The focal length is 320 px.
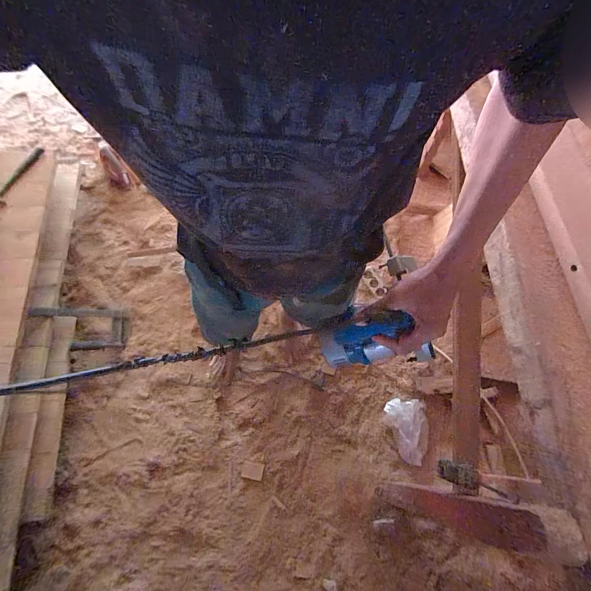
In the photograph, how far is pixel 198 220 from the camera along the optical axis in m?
0.300

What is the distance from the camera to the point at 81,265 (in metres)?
1.313

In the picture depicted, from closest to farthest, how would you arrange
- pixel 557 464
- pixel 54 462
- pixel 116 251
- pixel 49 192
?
1. pixel 557 464
2. pixel 54 462
3. pixel 49 192
4. pixel 116 251

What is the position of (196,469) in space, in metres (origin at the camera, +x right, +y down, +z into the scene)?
(-0.336, 0.587, 1.070)

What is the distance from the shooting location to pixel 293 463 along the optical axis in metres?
1.093

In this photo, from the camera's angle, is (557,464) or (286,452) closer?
(557,464)

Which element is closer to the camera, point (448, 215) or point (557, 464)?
point (557, 464)

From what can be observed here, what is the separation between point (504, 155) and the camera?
346 millimetres

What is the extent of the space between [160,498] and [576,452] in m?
1.119

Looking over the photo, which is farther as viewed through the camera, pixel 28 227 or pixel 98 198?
pixel 98 198

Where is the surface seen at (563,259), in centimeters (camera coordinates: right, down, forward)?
(45.4, -6.1, 53.7)

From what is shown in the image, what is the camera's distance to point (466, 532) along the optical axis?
98.4cm

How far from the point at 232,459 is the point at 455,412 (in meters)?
0.734

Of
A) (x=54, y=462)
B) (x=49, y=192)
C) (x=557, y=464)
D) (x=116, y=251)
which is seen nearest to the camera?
(x=557, y=464)

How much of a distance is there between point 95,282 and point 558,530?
1.518 m

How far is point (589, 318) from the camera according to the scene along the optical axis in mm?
501

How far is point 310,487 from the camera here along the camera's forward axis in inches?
41.79

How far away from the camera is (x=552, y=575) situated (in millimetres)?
878

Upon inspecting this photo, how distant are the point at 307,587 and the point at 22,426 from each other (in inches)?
38.46

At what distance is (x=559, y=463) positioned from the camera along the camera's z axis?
1.480ft

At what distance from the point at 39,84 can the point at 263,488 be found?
2.097 m

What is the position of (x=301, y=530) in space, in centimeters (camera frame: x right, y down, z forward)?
(1.9, 74.9, 101.0)

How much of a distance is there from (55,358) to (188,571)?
2.631ft
